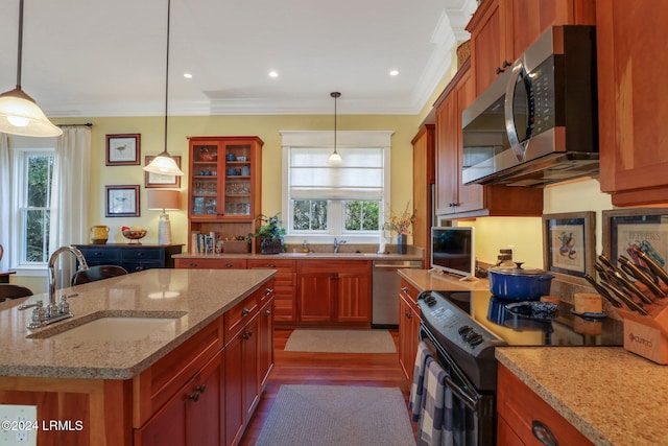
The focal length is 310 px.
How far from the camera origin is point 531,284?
1.44m

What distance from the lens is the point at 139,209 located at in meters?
4.51

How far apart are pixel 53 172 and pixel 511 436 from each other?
19.3ft

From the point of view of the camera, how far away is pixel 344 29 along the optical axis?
9.34 ft

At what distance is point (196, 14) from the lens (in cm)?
264

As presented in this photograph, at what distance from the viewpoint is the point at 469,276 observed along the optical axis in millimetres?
2227

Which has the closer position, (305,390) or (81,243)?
(305,390)

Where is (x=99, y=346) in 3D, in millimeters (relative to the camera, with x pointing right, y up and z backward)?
(-725, -381, -961)

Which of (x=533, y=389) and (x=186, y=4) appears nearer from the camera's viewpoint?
(x=533, y=389)

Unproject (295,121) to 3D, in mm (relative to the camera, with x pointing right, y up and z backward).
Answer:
(-545, 1448, -4445)

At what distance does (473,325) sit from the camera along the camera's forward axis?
1175 millimetres

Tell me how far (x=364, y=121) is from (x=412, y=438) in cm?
374

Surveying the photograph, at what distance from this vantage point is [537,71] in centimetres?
113

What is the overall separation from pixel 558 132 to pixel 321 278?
9.96ft

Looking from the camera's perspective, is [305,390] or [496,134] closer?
[496,134]

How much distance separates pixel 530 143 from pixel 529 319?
70 centimetres

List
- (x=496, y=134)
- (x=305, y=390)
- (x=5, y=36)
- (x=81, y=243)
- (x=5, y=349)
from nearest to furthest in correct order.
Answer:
(x=5, y=349)
(x=496, y=134)
(x=305, y=390)
(x=5, y=36)
(x=81, y=243)

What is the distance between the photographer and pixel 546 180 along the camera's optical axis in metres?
1.59

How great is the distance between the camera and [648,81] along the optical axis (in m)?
0.82

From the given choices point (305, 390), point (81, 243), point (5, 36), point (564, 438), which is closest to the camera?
point (564, 438)

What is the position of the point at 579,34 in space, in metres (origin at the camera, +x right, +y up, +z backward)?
(0.83, 0.64, -1.05)

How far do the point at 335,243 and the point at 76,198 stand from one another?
3.71 m

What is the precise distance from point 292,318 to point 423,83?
3.24 metres
